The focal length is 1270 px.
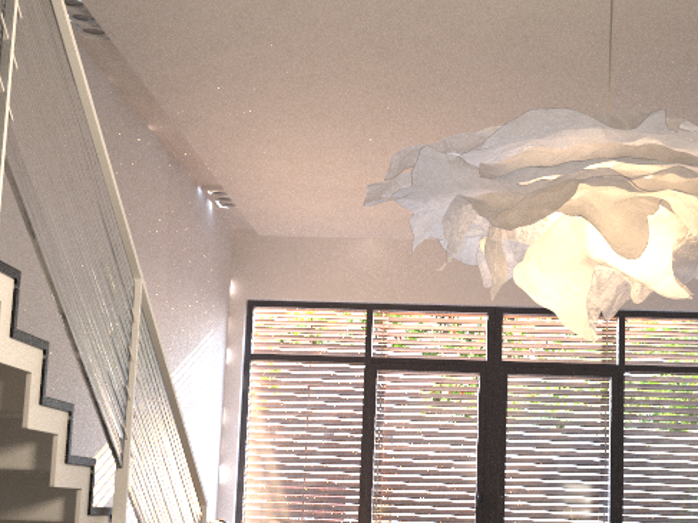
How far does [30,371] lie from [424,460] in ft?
25.5

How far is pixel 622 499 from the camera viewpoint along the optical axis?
11.0 metres

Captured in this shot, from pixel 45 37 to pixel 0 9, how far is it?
0.35 meters

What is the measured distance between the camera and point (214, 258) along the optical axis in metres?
10.9

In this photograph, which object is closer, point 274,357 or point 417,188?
point 417,188

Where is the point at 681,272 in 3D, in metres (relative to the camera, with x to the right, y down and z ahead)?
(0.88, 0.03, 3.34)

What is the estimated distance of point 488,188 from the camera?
2793mm

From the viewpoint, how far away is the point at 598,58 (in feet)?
21.8

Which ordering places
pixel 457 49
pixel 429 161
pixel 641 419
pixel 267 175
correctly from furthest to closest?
1. pixel 641 419
2. pixel 267 175
3. pixel 457 49
4. pixel 429 161

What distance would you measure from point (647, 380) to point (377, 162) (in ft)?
12.9

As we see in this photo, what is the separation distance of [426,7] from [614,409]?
6.02m

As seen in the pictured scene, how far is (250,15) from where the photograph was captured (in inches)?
248

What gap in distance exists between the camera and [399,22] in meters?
6.30

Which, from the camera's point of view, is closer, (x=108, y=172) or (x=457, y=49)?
(x=108, y=172)

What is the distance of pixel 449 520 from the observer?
36.8 feet

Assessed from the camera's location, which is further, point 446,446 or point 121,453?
point 446,446

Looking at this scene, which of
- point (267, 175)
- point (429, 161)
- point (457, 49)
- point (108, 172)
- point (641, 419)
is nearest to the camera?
point (429, 161)

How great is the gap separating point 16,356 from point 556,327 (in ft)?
27.0

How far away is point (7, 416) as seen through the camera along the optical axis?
162 inches

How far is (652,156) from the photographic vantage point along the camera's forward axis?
2677mm

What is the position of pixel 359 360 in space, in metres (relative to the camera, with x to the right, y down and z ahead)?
(0.09, 0.90, 11.51)

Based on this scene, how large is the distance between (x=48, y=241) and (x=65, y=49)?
610mm

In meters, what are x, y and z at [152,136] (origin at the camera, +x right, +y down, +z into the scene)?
(-1.34, -0.85, 8.80)
